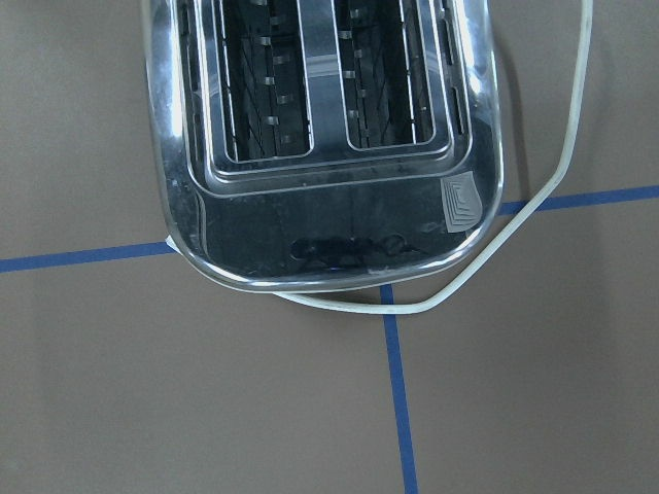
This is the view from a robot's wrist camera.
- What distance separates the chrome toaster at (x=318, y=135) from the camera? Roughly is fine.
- 206 mm.
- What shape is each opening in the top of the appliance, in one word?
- Rectangular
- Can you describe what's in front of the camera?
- A shiny metal toaster with two long slots is seen from above on a plain greyish-brown surface. A white cord runs out from under it and curves up along the right side. Blue lines cross the surface beneath it.
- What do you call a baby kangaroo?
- A joey
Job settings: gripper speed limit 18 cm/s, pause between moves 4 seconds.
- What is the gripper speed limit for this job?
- The gripper speed limit is 18 cm/s.
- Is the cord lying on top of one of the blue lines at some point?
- Yes, the cord crosses over a blue line.
